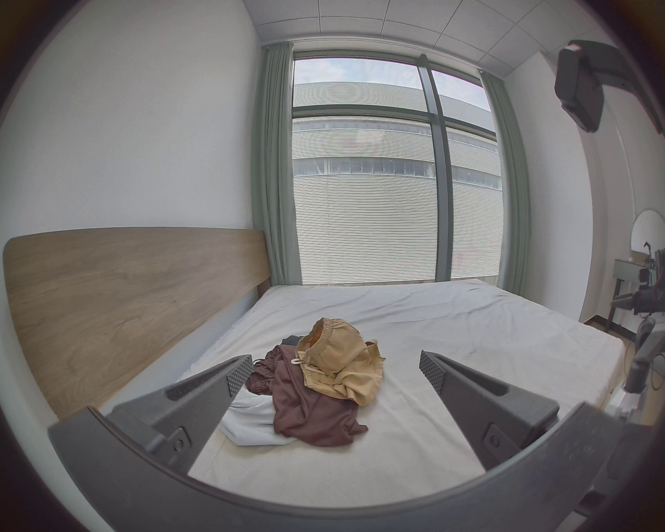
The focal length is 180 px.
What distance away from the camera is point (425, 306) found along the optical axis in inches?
39.07

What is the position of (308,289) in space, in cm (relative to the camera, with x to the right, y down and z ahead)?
(-19.0, 18.4, 139.8)

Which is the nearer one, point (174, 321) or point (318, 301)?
point (174, 321)

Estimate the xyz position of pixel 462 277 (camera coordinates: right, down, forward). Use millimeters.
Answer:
(1287, 118, 1524)

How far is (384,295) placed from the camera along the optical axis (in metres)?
1.225

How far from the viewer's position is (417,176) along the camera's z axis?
1.496 m

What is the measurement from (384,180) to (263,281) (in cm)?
135.5

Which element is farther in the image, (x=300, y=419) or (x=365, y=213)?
(x=365, y=213)

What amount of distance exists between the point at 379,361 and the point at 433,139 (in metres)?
2.026

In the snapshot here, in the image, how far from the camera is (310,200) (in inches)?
60.07

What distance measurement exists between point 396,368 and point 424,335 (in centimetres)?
25.7

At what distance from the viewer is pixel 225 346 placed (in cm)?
60.0

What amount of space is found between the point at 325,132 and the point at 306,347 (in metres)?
1.750

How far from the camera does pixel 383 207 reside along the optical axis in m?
1.540

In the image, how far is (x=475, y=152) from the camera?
132.8cm

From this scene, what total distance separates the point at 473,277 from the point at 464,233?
1.520 ft

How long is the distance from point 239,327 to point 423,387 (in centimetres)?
79.1

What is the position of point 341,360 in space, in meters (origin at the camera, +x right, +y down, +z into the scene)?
(0.026, 0.252, 0.444)

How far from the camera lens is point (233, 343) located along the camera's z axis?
63.4 centimetres

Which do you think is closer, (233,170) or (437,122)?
(233,170)

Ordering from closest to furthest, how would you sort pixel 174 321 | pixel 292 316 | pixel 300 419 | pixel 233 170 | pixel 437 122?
pixel 300 419
pixel 174 321
pixel 292 316
pixel 233 170
pixel 437 122

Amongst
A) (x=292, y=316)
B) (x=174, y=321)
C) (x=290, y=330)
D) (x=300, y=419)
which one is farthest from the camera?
(x=292, y=316)

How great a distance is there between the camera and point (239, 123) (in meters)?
1.005
